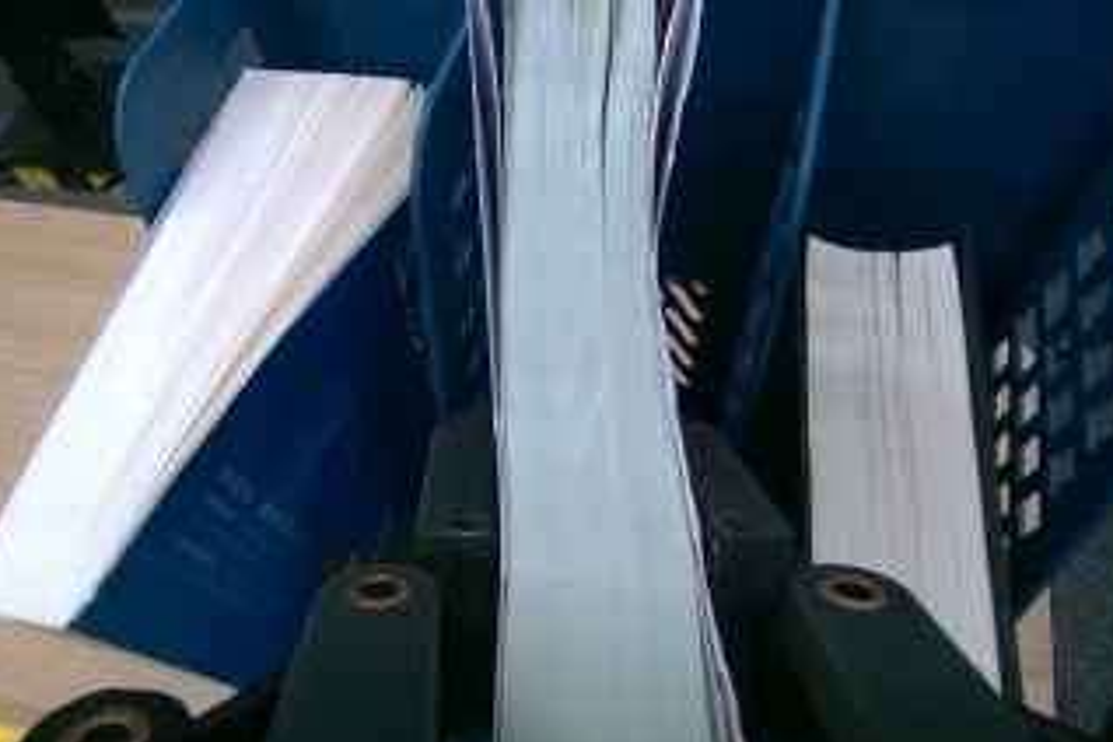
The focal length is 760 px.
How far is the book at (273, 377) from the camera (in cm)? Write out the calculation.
Real size ≈ 16.3 cm
Endpoints: (132, 648), (422, 93)
Size in pixels = √((422 − 132)² + (648 − 93)²) = 626 px
Distance = focal length × real size / size in pixels = 760 × 16.3 / 626 = 19.8 cm
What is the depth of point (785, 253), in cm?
15.6
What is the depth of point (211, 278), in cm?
19.4
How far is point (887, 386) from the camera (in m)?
0.19
